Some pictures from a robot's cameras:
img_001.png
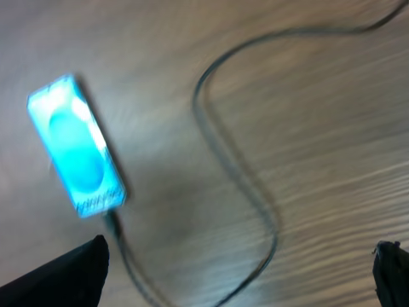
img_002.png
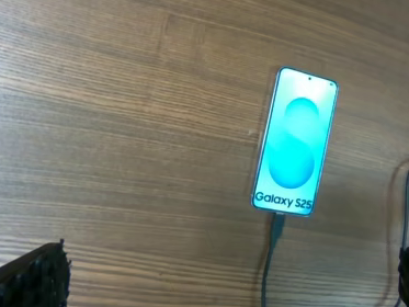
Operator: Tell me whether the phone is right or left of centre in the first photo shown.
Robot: left
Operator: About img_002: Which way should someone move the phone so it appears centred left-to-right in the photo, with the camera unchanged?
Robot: left
